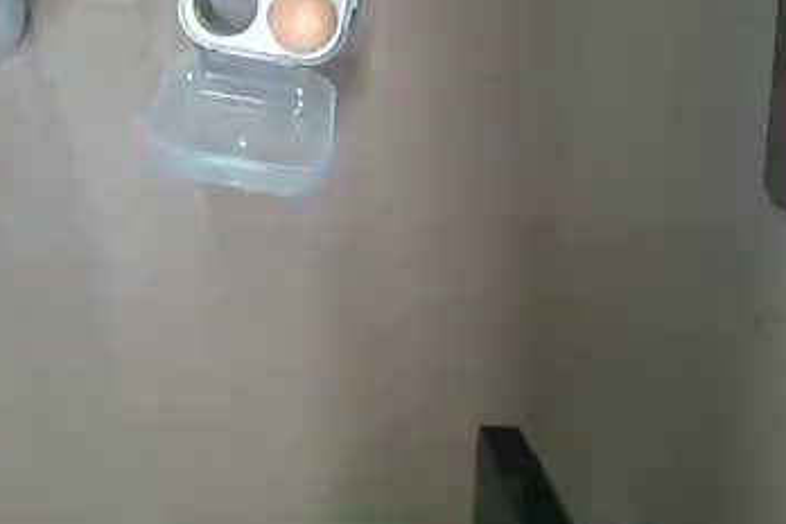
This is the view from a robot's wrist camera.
Tell the distance of the fingers tips to the egg holder located at (245,109). Give it in cm. Number only. -> 37.9
